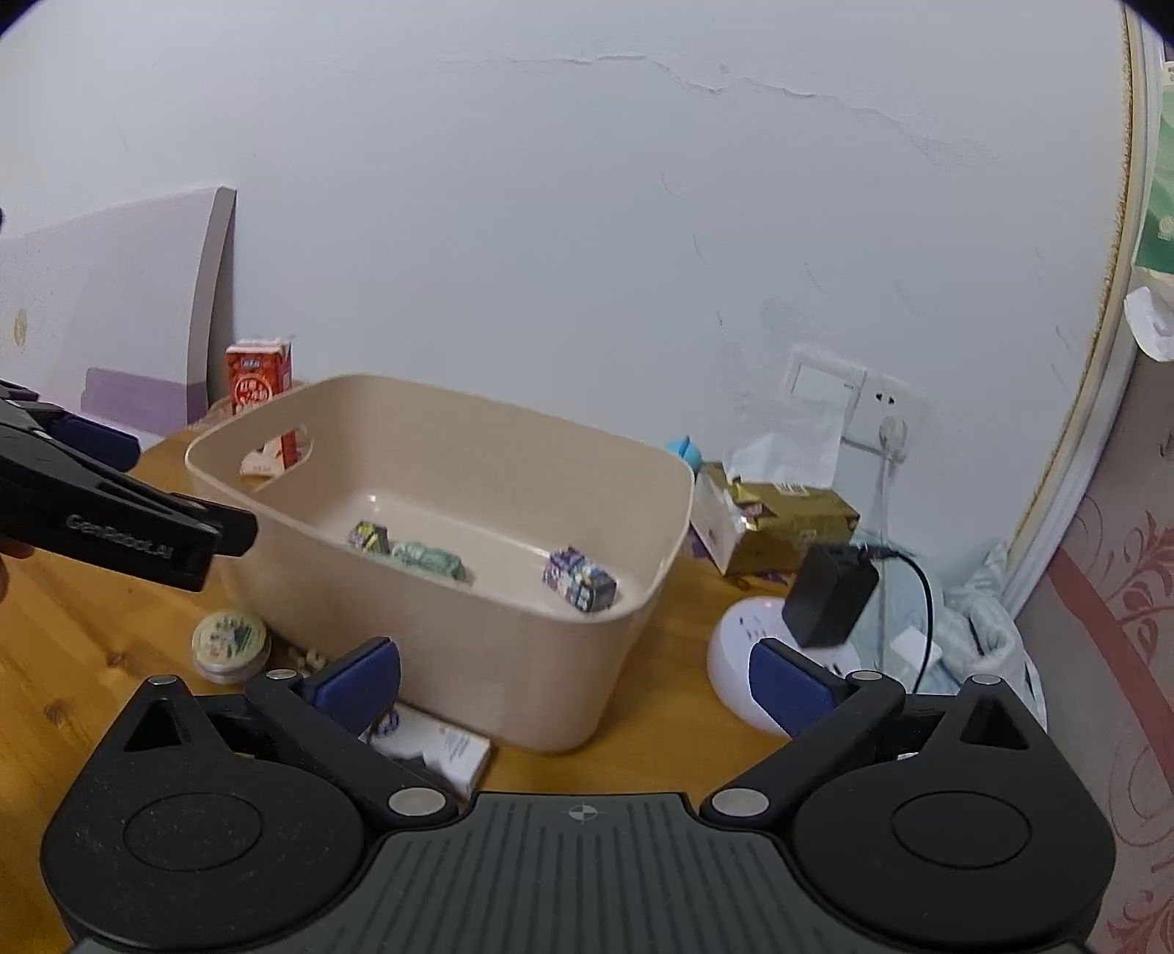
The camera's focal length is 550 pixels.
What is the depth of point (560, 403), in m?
0.65
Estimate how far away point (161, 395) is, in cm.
64.0
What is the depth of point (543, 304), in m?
0.59
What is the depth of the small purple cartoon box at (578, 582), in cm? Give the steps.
Physical size ≈ 3.6 cm
Edges: (565, 602), (594, 562)
Apparent size = √((594 - 565)² + (602 - 562)²) = 49 px
Distance from the camera = focal length × physical size / apparent size = 550 × 3.6 / 49 = 40.4 cm
